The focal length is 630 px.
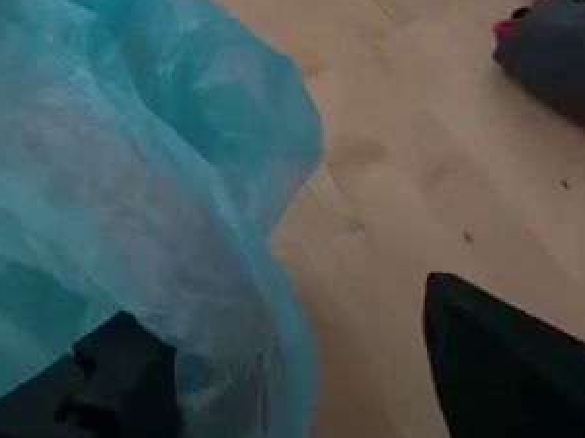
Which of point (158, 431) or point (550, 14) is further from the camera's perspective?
point (550, 14)

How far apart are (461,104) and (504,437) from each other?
40.7cm

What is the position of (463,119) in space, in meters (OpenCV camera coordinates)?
(0.120, -0.071, 0.454)

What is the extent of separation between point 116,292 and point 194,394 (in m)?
0.018

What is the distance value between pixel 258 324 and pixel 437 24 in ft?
1.484

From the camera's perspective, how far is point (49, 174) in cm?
9.8

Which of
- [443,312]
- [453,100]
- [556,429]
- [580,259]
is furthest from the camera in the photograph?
[453,100]

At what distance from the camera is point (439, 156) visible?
44.4 cm

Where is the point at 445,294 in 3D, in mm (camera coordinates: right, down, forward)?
(22, 11, 95)

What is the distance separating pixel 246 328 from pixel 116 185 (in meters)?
0.030

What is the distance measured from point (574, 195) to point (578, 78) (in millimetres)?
74

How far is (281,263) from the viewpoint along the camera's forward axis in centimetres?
43.2

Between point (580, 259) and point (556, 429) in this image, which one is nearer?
point (556, 429)

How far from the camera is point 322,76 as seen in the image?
50.0 centimetres

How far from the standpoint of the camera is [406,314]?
397 mm

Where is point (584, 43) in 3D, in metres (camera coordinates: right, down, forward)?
(0.180, -0.109, 0.399)

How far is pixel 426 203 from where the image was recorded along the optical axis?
0.430 meters

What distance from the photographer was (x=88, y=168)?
0.098 m

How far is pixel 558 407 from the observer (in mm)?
68

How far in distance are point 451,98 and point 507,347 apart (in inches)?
16.14

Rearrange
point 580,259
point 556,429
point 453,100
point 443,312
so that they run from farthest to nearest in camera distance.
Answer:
1. point 453,100
2. point 580,259
3. point 443,312
4. point 556,429

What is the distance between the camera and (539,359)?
2.94 inches

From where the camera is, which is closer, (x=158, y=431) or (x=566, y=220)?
(x=158, y=431)
